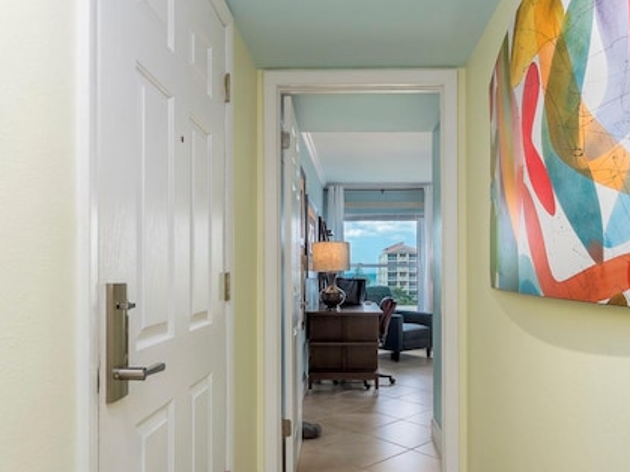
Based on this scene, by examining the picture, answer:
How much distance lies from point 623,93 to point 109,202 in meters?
1.02

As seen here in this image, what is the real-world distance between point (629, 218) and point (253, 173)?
1.95m

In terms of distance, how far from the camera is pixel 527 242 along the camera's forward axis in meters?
1.62

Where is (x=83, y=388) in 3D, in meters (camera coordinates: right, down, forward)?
(-0.43, 0.29, 1.07)

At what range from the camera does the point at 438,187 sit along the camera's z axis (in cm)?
327

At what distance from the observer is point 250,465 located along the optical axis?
2.61 meters

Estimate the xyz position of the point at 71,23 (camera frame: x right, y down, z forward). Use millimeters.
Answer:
(-441, -387, 1061)

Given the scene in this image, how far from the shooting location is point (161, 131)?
148 centimetres

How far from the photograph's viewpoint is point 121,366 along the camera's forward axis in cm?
118

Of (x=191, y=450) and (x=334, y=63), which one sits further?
(x=334, y=63)

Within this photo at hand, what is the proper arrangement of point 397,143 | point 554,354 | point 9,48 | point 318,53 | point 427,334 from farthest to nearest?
point 427,334
point 397,143
point 318,53
point 554,354
point 9,48

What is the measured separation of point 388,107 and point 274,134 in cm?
108

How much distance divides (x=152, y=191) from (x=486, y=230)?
4.62 ft

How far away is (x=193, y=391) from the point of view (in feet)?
5.68

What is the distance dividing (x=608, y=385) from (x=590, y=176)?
453 millimetres

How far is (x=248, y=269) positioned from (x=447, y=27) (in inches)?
53.4

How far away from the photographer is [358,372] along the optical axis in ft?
16.9

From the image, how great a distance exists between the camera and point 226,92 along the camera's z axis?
7.01 feet

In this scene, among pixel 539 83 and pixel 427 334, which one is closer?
pixel 539 83

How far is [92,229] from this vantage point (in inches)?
43.2

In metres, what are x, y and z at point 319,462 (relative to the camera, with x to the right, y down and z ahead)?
(0.03, 1.35, 3.33)

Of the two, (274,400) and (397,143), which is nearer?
(274,400)

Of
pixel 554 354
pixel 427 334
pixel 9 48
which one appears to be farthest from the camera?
pixel 427 334
